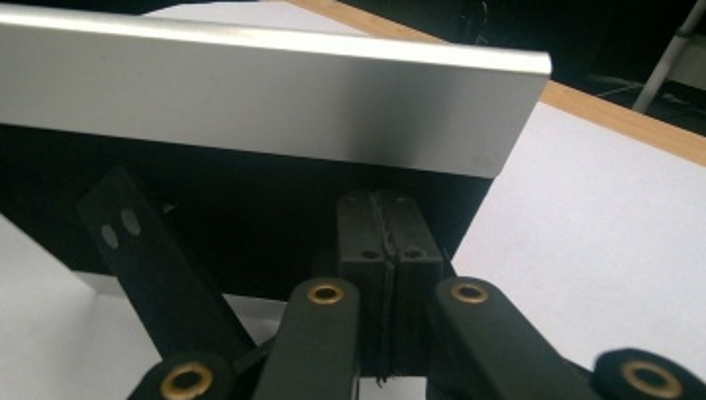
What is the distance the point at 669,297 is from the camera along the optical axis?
9.19 inches

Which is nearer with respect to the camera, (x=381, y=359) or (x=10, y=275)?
(x=381, y=359)

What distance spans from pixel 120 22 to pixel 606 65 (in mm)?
1813

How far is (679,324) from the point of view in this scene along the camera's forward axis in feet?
0.725

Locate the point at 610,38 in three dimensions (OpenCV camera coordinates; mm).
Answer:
(891, -561, 1492)

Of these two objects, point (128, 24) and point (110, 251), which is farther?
point (110, 251)

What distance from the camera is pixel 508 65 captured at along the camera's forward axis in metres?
0.075

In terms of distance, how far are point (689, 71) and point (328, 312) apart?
1.742 m

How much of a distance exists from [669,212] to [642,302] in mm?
89

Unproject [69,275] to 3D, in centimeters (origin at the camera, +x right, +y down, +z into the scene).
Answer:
(-14.6, 3.9, 21.3)

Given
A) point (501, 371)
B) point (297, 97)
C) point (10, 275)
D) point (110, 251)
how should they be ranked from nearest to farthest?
point (501, 371) → point (297, 97) → point (110, 251) → point (10, 275)

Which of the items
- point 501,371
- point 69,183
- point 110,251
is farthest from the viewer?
point 69,183

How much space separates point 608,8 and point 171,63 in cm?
172.3

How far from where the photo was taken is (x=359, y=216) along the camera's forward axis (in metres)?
0.087

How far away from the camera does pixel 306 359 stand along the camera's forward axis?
54 mm

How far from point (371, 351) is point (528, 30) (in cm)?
184.2

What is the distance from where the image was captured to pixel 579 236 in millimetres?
262

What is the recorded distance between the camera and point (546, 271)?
0.239m

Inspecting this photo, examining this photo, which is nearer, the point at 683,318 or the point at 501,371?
the point at 501,371

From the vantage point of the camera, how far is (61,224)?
14.4cm

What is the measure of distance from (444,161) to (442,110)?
0.013m

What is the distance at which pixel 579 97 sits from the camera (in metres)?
0.424

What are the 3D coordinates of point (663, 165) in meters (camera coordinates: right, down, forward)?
(0.229, -0.025, 0.321)
